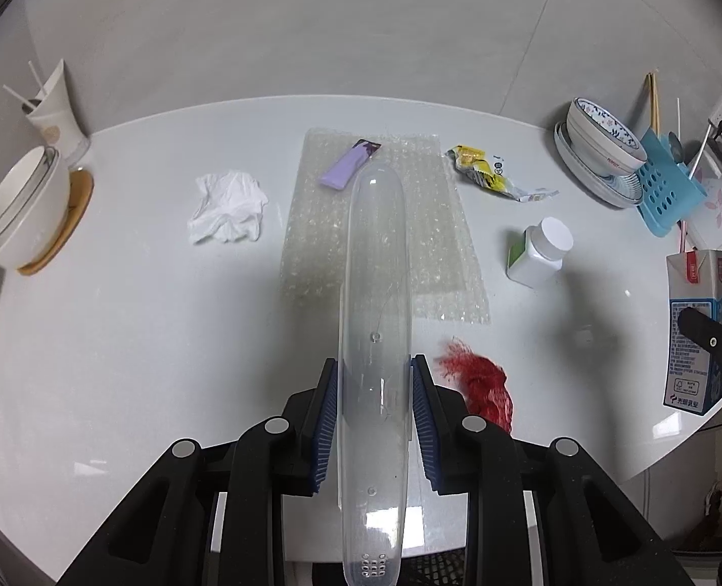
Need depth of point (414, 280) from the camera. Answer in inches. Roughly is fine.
11 in.
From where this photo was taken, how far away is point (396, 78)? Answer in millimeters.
364 mm.
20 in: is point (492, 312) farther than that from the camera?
No.
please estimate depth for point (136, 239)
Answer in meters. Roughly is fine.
0.27 m.
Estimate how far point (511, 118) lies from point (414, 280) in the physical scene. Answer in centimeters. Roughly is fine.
37 cm.
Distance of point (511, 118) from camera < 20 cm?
No.
